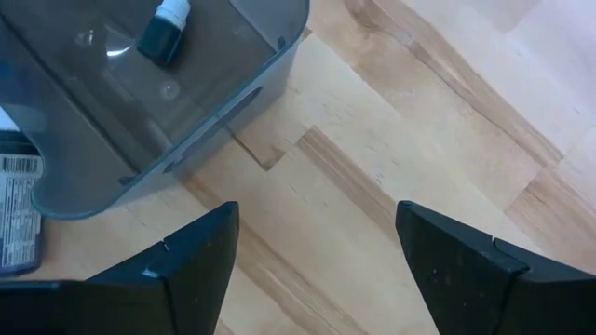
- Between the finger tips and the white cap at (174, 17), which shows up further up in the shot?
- the white cap at (174, 17)
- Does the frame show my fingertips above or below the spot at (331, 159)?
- below
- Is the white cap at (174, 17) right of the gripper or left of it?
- left
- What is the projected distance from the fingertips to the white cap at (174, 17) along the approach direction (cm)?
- 10.8cm
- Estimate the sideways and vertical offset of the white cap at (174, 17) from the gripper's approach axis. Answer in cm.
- left 8.6cm; up 7.8cm
